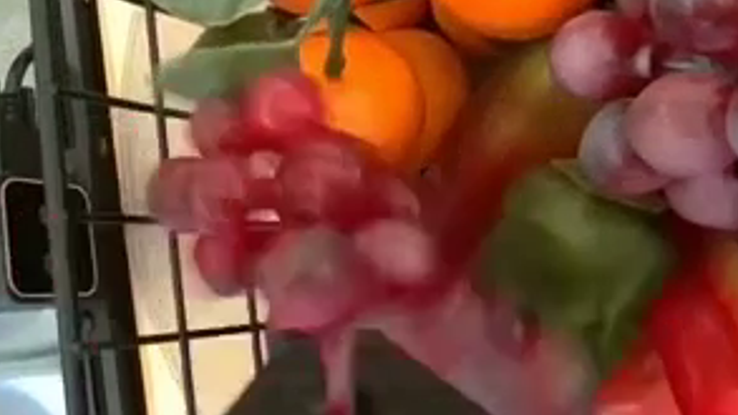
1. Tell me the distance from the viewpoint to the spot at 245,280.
6.2 inches from the camera.
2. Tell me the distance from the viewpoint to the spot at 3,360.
41.5 inches from the camera.
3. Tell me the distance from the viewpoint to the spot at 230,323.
11.5 inches from the camera.
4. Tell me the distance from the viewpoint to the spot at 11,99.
11.7 inches from the camera.
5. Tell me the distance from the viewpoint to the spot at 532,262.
7.2 inches from the camera.
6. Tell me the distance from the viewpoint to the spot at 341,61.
7.2 inches from the camera.
